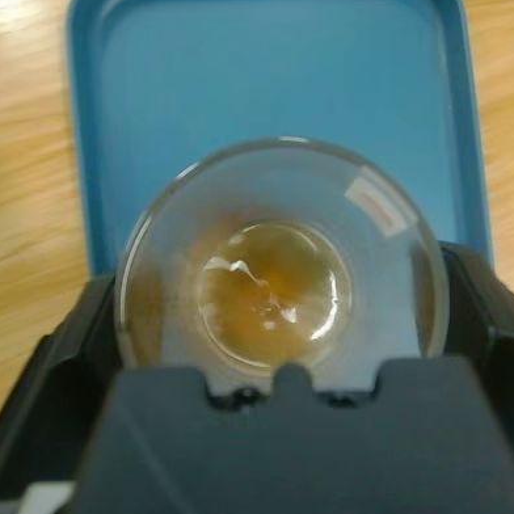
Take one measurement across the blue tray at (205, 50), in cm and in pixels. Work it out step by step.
True size ≈ 17.5 cm
Edges: (73, 112), (473, 96)
Size in the image = √((473 − 73)² + (112 − 96)²) = 400 px
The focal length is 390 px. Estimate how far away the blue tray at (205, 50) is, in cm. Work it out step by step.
Depth = focal length × true size / size in the image = 390 × 17.5 / 400 = 17.1 cm
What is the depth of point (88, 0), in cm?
16.4
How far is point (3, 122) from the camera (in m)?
0.17
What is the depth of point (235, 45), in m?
0.18
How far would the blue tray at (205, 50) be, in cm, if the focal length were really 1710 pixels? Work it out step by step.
Depth = focal length × true size / size in the image = 1710 × 17.5 / 400 = 74.8 cm
